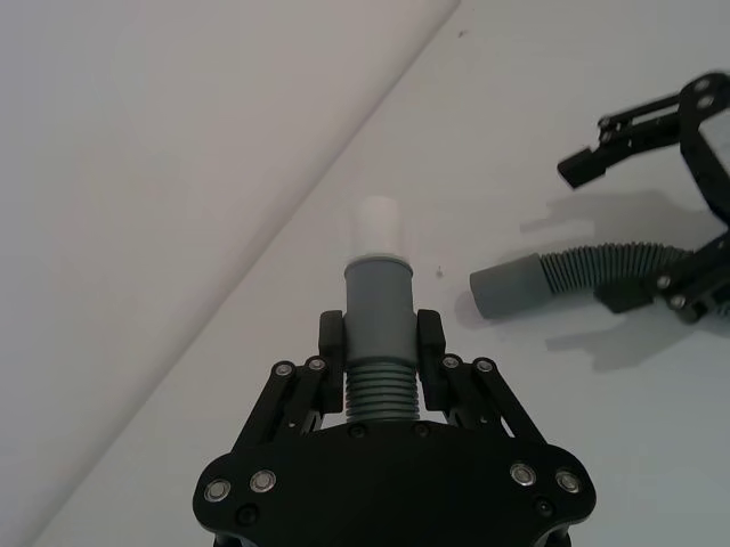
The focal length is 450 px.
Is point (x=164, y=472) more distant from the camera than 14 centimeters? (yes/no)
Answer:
yes
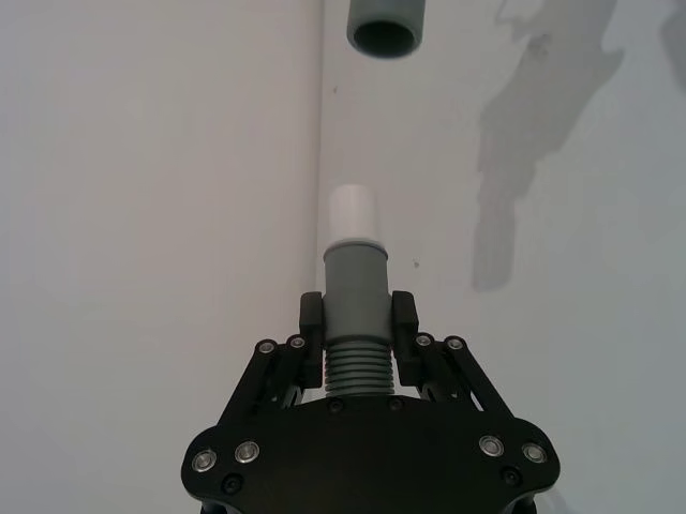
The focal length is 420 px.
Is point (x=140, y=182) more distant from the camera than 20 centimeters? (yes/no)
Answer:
yes
